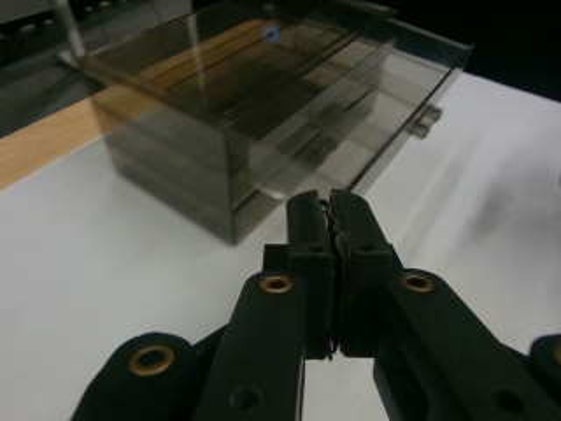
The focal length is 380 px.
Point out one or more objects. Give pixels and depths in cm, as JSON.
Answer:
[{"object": "box", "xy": [205, 132], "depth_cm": 21.9}]

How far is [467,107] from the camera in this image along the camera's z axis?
0.431m

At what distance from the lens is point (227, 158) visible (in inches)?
8.73

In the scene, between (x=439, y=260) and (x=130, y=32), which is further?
(x=130, y=32)

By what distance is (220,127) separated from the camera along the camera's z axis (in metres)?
0.209

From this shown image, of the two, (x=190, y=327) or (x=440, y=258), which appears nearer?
(x=190, y=327)

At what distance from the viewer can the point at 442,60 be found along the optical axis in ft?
1.087

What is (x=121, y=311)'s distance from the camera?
0.817ft

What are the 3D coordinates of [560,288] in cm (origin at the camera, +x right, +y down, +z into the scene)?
(20.5, 5.7, 27.3)

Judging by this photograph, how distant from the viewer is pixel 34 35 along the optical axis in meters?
1.828

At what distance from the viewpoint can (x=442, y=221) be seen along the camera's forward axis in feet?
1.024

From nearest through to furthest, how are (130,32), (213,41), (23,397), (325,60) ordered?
1. (23,397)
2. (325,60)
3. (213,41)
4. (130,32)

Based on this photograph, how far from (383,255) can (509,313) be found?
0.235m

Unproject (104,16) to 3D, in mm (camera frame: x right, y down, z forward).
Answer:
(-976, -1074, 2114)

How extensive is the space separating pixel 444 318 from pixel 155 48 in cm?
30.0

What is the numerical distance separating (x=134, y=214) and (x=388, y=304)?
27.0 centimetres

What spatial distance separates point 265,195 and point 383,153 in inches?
4.01

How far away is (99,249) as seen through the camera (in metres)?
0.280
